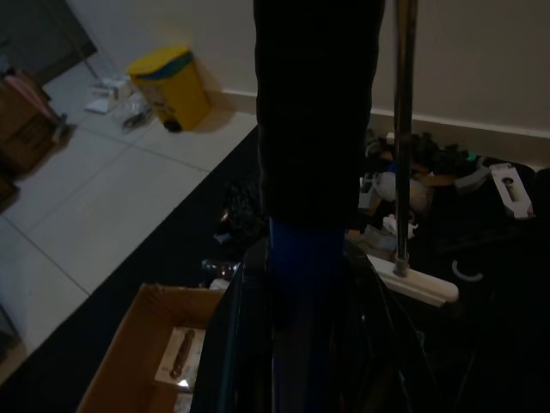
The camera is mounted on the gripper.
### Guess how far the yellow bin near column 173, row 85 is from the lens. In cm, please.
112.1 cm

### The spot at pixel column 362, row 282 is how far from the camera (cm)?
7.2 cm

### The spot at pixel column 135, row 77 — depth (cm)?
111.0 cm

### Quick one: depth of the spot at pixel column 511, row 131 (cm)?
75.9 cm

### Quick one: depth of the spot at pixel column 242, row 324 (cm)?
6.4 cm

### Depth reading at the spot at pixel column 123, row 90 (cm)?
149.3 cm

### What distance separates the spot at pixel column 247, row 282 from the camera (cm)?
7.4 cm

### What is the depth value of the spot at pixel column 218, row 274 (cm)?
75.5 cm

